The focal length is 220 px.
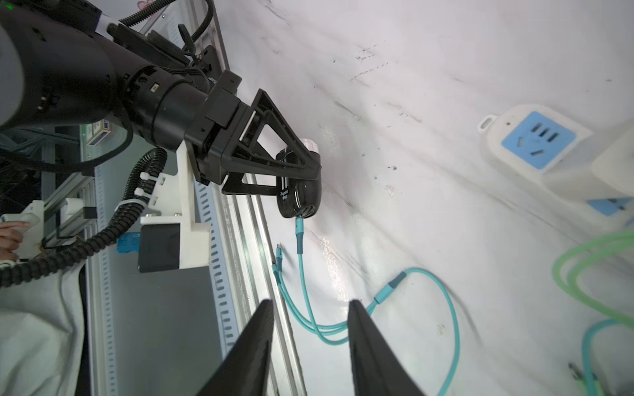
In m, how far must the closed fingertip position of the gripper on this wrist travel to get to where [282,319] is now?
0.241

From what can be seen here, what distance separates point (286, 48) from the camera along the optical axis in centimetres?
33.7

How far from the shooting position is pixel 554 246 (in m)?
0.189

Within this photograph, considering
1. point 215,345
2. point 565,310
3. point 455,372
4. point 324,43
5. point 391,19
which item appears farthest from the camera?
point 215,345

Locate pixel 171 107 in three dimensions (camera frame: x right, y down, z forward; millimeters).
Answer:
(-103, -58, 166)

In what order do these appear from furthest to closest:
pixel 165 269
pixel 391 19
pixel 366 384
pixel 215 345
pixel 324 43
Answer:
1. pixel 215 345
2. pixel 324 43
3. pixel 391 19
4. pixel 165 269
5. pixel 366 384

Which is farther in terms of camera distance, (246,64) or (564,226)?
(246,64)

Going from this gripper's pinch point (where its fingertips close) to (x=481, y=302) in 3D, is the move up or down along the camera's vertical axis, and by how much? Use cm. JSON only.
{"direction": "down", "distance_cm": 4.8}

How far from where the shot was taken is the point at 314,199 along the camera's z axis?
19.6cm

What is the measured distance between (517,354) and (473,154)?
0.171 metres

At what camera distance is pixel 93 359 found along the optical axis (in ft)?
1.726

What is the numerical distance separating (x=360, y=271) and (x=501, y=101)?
21.6 cm

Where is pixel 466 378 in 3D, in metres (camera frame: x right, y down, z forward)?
(0.148, 0.166, 0.209)

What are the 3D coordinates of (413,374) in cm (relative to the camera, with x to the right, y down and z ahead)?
(10.7, 17.8, 22.9)

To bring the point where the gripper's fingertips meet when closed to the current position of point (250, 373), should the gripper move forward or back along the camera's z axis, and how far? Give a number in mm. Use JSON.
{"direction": "back", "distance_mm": 31}

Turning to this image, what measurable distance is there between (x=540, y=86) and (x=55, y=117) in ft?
1.194

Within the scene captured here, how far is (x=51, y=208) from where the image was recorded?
2.119 feet

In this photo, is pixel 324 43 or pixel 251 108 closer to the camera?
pixel 251 108

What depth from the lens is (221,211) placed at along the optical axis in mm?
374

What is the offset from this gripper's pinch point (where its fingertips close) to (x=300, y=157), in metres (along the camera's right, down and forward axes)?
(-0.009, -0.076, 0.093)

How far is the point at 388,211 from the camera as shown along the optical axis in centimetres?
25.2

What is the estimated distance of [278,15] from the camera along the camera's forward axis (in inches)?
13.76

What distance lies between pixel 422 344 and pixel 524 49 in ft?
0.936

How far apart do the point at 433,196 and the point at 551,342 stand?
142 millimetres

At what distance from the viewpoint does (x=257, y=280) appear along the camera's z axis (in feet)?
1.078

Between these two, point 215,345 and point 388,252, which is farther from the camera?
point 215,345

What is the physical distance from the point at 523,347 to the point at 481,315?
0.113 feet
